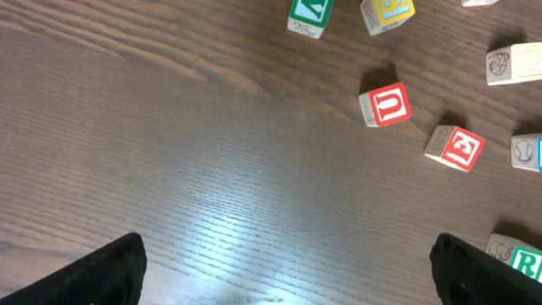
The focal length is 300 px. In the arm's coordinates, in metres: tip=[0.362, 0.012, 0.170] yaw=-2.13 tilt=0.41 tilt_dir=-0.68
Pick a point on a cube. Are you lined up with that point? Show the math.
Cube: at (386, 4)
Going straight down, the gripper lands at: (274, 172)
Gap right in the picture ≈ 0.087 m
Gap up in the picture ≈ 0.140 m
Picture right, in the arm's axes = (cos(yaw), sin(yaw)) = (cos(-2.13), sin(-2.13)) = (-0.531, -0.848)
Picture up, in the arm's axes = (-sin(yaw), cos(yaw)) = (0.848, -0.531)
Move = gap right · picture right + gap up · picture up = 0.087 · (-0.531, -0.848) + 0.140 · (0.848, -0.531) = (0.073, -0.148) m
Target = tip + move = (0.362, 0.012) + (0.073, -0.148) = (0.435, -0.136) m
Length of the move = √(0.073² + (-0.148)²) = 0.165 m
Lined up (within 0.02 m)? 0.165 ≥ 0.02, so no
